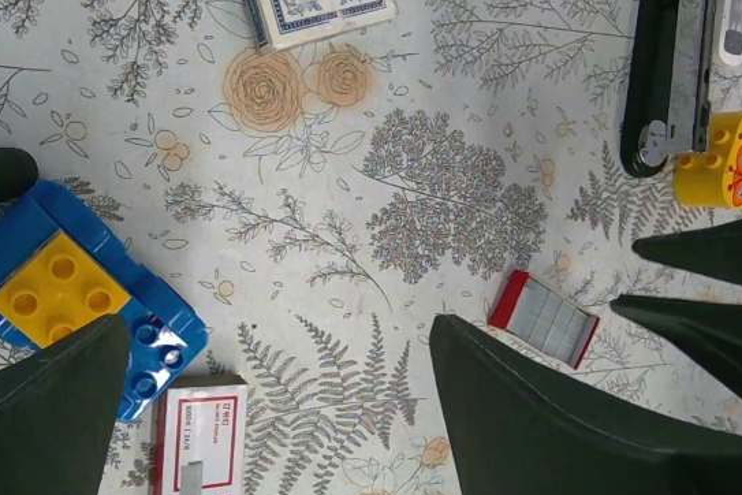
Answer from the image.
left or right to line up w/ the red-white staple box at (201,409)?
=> left
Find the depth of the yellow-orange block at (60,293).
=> 18.9 cm
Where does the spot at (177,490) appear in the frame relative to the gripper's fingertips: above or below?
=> below
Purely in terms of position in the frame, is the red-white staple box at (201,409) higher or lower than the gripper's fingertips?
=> lower
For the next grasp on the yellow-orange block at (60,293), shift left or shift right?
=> left
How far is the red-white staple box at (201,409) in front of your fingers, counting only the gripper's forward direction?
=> 2.9 cm
